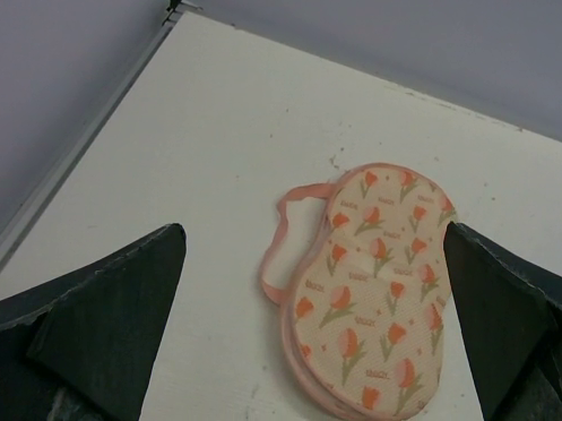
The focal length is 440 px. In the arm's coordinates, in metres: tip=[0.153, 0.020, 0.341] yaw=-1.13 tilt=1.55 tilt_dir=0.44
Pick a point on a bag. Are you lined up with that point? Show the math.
Bag: pixel (366, 293)
Spot straight below the gripper: (222, 417)
Gap right in the picture ~ 0.132 m
Gap up in the picture ~ 0.121 m
Picture right, in the arm's axes = (cos(yaw), sin(yaw)) = (cos(-1.13), sin(-1.13)) = (0.427, -0.904)
Picture up, in the arm's axes = (-sin(yaw), cos(yaw)) = (0.904, 0.427)
Move = gap right * picture right + gap up * picture up = 0.132 * (0.427, -0.904) + 0.121 * (0.904, 0.427) = (0.166, -0.068) m
Target = tip + move = (0.153, 0.020) + (0.166, -0.068) = (0.319, -0.048) m
Distance to move = sqrt(0.166**2 + (-0.068)**2) = 0.179 m
Lined up (within 0.02 m)? 0.179 >= 0.02, so no
